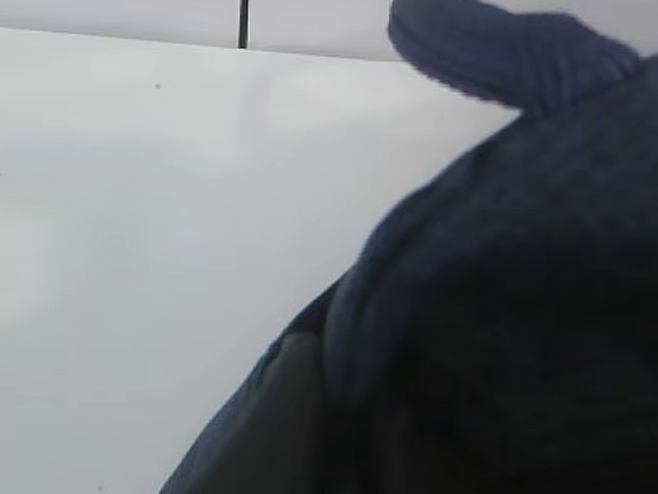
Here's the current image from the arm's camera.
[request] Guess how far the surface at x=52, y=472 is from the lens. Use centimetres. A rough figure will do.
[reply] 26 centimetres.
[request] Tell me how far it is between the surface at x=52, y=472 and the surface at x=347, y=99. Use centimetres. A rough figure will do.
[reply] 20 centimetres.
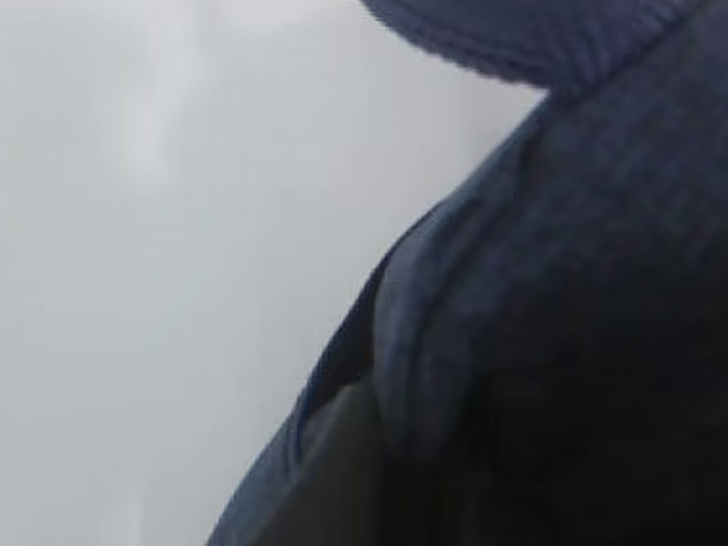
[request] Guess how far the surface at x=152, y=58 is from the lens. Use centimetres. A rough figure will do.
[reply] 32 centimetres.
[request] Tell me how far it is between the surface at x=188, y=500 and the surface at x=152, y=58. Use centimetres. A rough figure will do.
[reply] 15 centimetres.
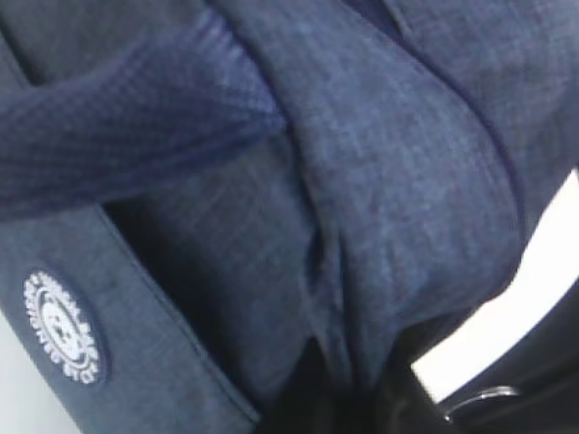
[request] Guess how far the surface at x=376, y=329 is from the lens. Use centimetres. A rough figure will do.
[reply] 10 centimetres.
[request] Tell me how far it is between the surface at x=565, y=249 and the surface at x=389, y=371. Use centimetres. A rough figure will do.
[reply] 29 centimetres.
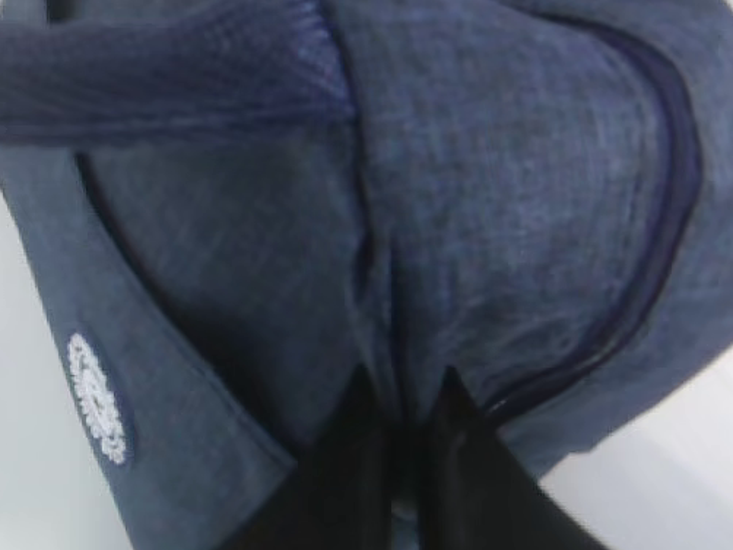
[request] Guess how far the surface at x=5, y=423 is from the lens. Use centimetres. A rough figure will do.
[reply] 24 centimetres.
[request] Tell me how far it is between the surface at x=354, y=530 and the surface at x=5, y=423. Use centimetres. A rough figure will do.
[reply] 20 centimetres.
